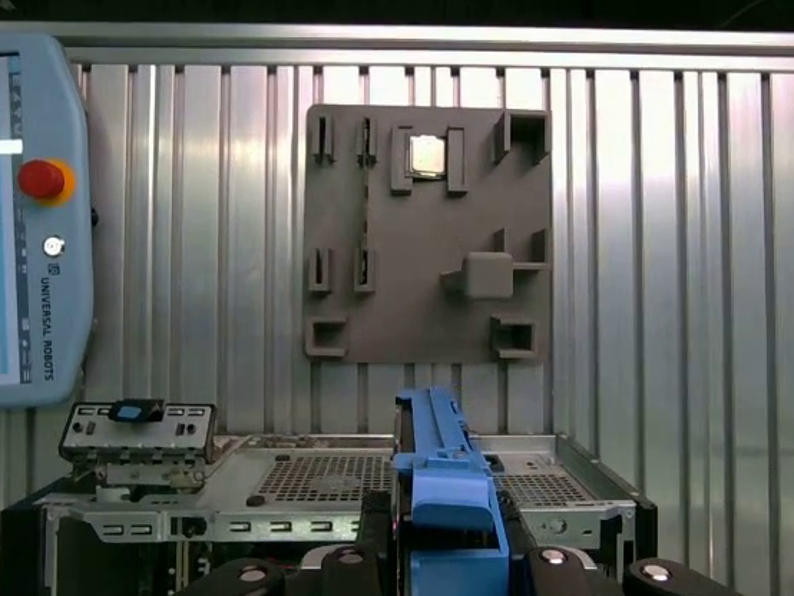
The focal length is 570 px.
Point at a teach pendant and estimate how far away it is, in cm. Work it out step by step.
Location: (6, 214)
Opposite edges: (21, 33), (21, 406)
Size in the image = 406 − 33 = 373 px
True size ≈ 29.1 cm
Distance from the camera = focal length × true size ÷ size in the image = 570 × 29.1 ÷ 373 = 44.5 cm
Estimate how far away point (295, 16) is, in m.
1.31
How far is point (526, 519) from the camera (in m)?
0.31
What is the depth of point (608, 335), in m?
0.49
